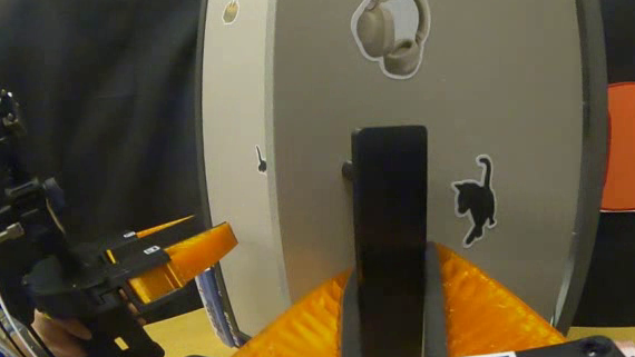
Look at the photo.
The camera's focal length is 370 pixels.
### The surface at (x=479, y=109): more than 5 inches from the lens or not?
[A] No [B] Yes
[B]

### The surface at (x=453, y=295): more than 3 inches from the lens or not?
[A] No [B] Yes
[B]

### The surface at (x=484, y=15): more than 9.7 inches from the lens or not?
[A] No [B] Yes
[A]

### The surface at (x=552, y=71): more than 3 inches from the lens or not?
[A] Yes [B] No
[A]

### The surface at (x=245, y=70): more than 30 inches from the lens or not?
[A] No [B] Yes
[A]

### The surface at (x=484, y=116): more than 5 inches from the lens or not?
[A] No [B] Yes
[B]

